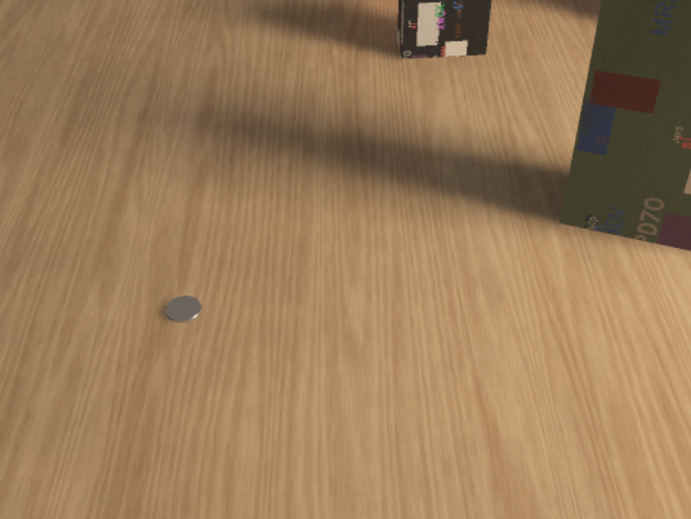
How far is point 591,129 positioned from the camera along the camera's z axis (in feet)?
1.642

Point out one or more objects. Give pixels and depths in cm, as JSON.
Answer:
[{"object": "coin", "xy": [183, 309], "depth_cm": 49.1}]

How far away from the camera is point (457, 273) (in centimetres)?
51.5

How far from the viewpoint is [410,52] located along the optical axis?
2.298 feet

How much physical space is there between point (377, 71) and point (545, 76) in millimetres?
127

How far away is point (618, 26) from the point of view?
0.459 m

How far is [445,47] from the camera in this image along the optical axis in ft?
2.297

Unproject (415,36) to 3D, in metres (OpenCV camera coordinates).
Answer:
(0.054, -0.171, 0.692)

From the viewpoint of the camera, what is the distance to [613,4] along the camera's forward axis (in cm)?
45.3

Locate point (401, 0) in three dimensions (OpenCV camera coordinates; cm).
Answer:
(4.3, -19.7, 68.6)

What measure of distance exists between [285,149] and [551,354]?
0.242 m

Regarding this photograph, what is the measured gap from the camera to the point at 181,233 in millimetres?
545

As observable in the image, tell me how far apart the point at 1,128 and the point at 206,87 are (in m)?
0.153

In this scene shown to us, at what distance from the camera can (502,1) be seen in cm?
77.9
